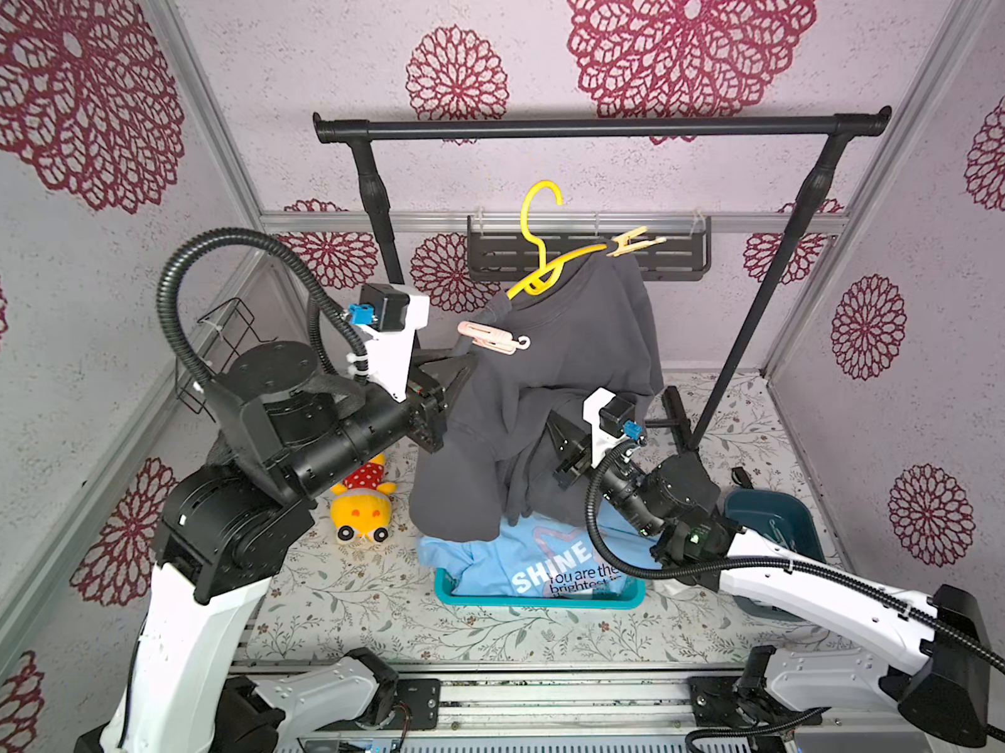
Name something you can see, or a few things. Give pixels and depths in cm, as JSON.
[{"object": "teal laundry basket", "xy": [632, 602], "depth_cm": 76.3}]
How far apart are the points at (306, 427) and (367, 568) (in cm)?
65.5
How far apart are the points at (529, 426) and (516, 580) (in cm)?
33.1
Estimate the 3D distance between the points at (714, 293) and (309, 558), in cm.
105.8
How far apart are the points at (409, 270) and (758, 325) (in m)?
0.73
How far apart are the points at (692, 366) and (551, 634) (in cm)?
79.9
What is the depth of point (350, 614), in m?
0.85
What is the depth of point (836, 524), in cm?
101.5
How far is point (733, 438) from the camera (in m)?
1.11
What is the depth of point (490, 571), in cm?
79.2
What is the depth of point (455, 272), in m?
1.06
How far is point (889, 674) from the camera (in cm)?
48.9
